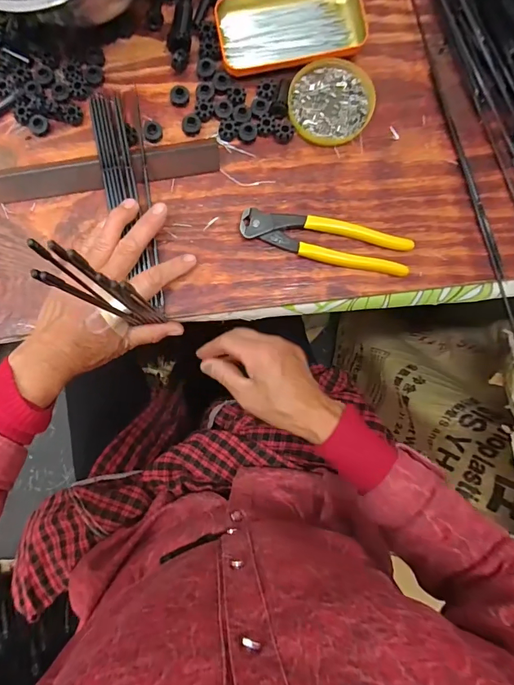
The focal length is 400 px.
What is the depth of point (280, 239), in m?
0.38
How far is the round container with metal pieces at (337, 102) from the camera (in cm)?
39.9
